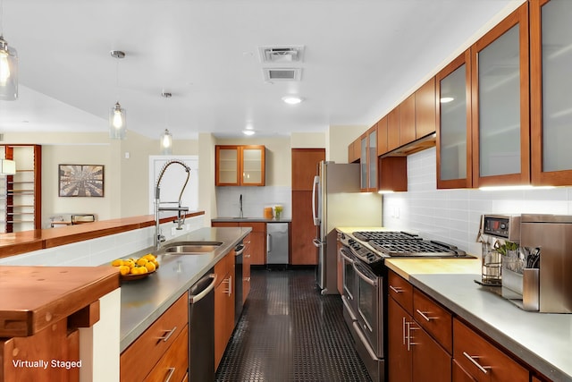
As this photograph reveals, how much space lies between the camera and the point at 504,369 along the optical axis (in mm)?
1091

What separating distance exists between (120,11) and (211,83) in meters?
1.40

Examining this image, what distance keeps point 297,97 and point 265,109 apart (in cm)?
72

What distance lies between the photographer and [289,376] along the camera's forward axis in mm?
2582

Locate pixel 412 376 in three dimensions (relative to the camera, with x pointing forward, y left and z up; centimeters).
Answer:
(188, -68, -99)

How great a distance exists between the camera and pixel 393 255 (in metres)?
2.33

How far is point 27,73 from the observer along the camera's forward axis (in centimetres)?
322

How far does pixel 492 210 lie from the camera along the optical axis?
2.20m

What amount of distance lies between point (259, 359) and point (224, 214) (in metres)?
4.09

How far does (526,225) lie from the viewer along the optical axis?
51.3 inches

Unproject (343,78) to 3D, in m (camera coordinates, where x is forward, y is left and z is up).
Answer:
(3.26, -0.54, 1.05)

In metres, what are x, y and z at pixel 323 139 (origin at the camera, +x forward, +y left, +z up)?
(6.17, -0.65, 0.91)

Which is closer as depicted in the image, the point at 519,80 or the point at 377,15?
the point at 519,80

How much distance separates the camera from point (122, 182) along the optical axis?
6.77 meters

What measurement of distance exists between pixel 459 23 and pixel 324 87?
149 cm

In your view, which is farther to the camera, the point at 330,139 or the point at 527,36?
the point at 330,139

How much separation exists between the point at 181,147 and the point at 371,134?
14.9 ft

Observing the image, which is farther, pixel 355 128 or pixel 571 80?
pixel 355 128

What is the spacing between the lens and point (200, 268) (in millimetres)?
2023

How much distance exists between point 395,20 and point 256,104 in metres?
2.30

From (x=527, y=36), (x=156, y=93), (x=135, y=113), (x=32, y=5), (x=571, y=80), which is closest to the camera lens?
(x=571, y=80)

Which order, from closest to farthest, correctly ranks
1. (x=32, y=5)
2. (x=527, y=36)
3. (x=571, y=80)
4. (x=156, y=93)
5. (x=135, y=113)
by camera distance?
(x=571, y=80) < (x=527, y=36) < (x=32, y=5) < (x=156, y=93) < (x=135, y=113)

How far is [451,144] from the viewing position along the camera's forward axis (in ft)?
6.76
